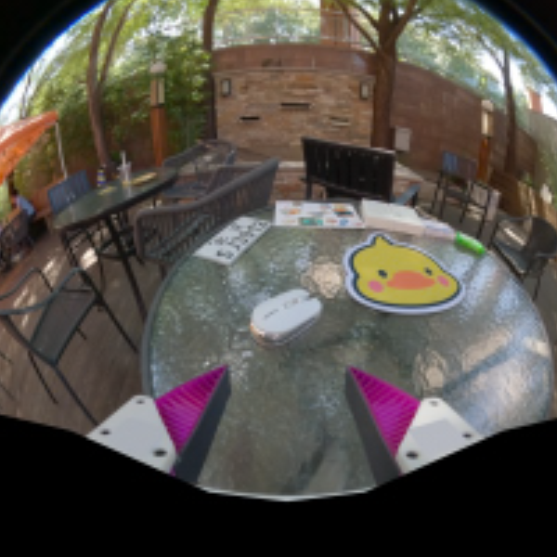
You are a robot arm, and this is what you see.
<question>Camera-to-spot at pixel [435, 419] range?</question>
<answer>Roughly 76 mm from the viewpoint.</answer>
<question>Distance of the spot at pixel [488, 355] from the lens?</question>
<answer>Estimated at 242 mm.</answer>
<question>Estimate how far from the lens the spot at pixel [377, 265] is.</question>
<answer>Somewhere near 414 mm.</answer>
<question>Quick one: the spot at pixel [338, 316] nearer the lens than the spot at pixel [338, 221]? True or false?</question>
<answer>True</answer>
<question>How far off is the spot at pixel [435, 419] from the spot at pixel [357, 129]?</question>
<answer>I'd say 4384 mm.</answer>
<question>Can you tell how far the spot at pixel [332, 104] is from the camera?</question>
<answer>The depth is 3138 mm.</answer>
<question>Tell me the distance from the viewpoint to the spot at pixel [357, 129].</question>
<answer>Somewhere near 3391 mm.</answer>
